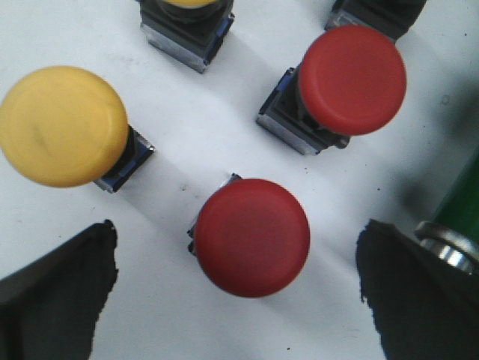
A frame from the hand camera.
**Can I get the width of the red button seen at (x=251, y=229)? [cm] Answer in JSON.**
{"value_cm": 4}

